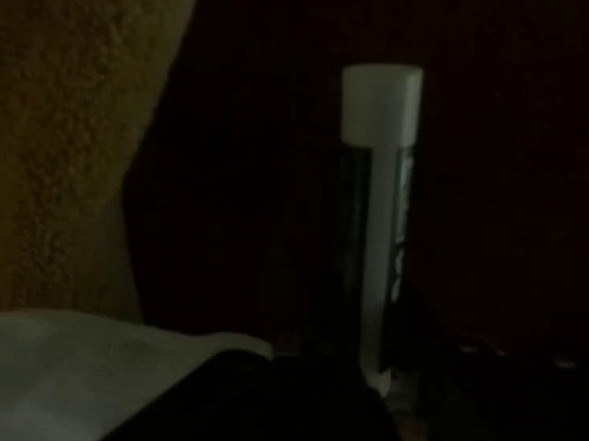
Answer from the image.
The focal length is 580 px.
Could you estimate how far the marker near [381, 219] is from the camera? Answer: approximately 0.131 m
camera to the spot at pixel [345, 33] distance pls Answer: approximately 0.146 m
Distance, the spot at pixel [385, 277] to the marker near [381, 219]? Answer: approximately 0.015 m
